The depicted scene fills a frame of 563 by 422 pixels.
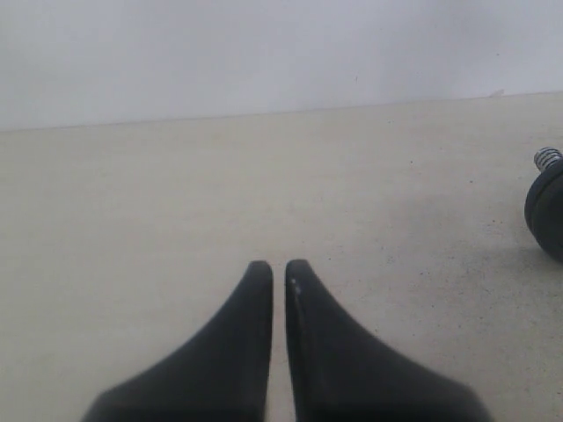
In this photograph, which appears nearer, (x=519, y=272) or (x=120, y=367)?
(x=120, y=367)

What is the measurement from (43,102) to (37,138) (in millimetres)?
53

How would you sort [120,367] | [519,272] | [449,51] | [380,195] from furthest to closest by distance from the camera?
[449,51] → [380,195] → [519,272] → [120,367]

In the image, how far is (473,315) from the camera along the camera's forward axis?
326 millimetres

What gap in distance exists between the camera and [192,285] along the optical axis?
1.179ft

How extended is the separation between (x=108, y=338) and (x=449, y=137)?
1.500ft

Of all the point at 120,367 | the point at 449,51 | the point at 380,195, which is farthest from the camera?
the point at 449,51

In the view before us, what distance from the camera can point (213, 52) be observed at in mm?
583

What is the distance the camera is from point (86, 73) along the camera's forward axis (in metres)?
0.591

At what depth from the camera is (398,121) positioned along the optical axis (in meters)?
0.608

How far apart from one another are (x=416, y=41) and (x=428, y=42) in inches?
0.67

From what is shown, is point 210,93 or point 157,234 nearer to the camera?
point 157,234

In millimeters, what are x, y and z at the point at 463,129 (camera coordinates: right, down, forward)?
(244, -83, 581)

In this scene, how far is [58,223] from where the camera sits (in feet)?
1.437

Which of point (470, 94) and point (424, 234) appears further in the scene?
point (470, 94)

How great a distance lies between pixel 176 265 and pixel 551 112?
21.89 inches

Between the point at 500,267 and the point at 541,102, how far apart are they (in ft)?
1.312

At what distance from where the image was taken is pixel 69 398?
0.917 ft

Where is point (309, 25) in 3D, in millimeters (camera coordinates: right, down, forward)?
(38, -217, 568)

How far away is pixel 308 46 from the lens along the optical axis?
584 millimetres

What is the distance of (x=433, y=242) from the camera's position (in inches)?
15.59

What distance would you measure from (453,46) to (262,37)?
0.259m

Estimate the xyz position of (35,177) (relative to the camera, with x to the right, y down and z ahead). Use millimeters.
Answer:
(-289, -17, 517)
